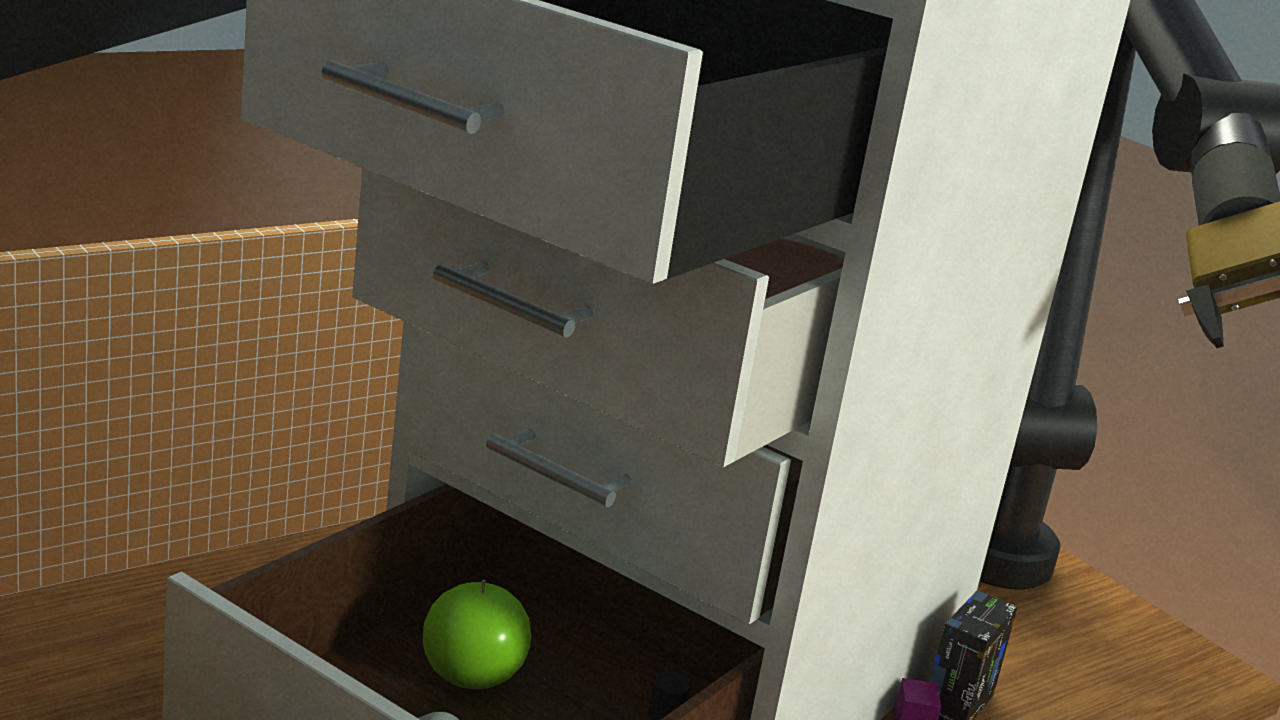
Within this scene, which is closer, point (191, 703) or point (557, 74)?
point (557, 74)

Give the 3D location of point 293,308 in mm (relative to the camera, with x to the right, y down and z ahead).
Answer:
(-343, -51, 1634)

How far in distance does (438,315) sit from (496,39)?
0.264m

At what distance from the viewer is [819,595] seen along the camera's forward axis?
1.069m

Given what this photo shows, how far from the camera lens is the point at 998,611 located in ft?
4.151

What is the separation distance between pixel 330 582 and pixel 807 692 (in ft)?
1.133

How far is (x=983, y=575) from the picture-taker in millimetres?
1466

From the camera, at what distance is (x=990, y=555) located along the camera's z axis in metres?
1.457

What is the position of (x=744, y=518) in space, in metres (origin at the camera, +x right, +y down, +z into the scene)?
(0.066, 0.100, 1.041)

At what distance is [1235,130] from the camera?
1.263 m

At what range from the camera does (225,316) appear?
5.223 ft

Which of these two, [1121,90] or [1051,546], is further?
[1051,546]

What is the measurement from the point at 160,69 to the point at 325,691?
4.815 metres

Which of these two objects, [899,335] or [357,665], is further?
[357,665]

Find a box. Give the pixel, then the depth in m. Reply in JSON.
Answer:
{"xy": [972, 655], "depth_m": 1.233}

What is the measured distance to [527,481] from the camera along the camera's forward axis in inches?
45.17

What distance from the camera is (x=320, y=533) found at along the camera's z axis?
4.560 ft

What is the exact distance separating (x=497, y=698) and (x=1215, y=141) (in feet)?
2.240
